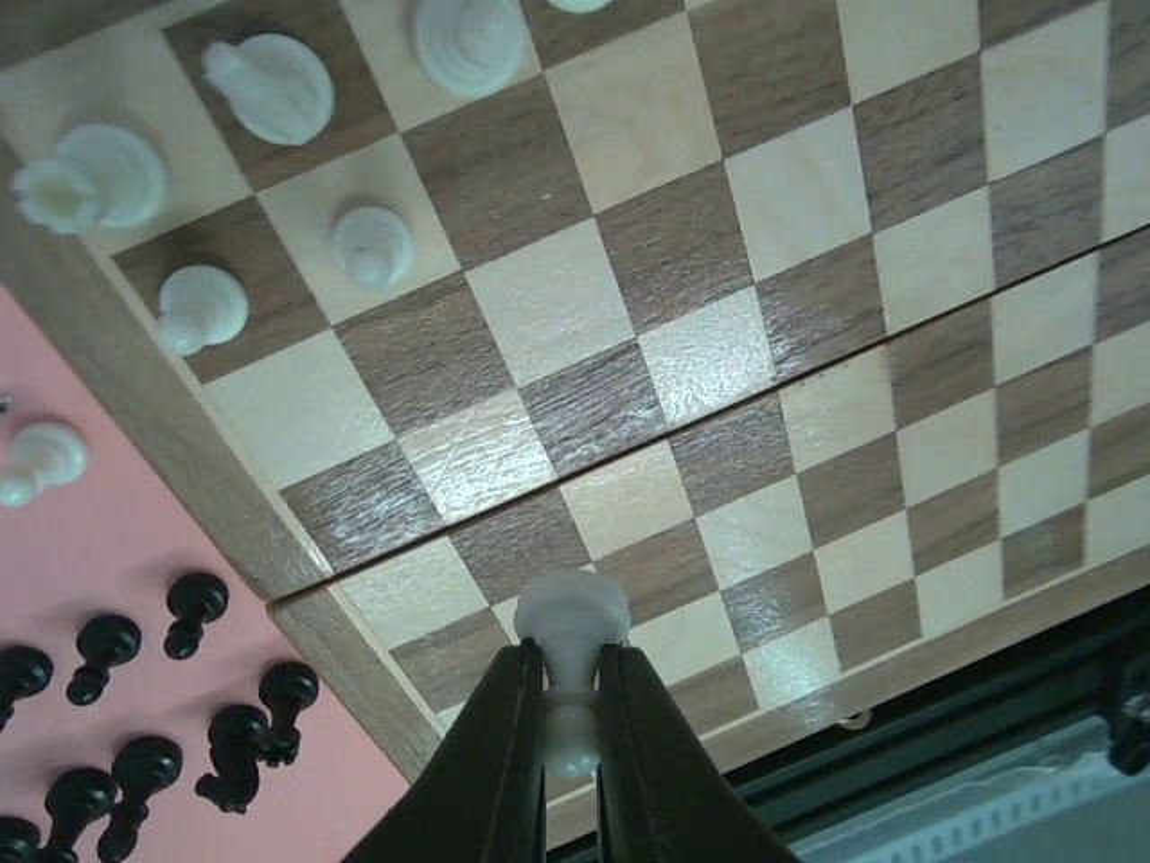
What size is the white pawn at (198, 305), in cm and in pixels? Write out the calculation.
True span ≈ 1.5 cm
Opposite edges: (185, 269), (213, 343)
Span in pixels = √((213 - 185)² + (343 - 269)²) = 79 px
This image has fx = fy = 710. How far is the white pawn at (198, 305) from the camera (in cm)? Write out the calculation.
Depth = focal length × true span / span in pixels = 710 × 1.5 / 79 = 13.5 cm
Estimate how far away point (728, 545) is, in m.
0.20
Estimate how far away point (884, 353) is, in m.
0.18
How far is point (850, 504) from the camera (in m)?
0.20
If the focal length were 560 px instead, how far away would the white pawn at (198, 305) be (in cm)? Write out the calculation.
Depth = focal length × true span / span in pixels = 560 × 1.5 / 79 = 10.6 cm
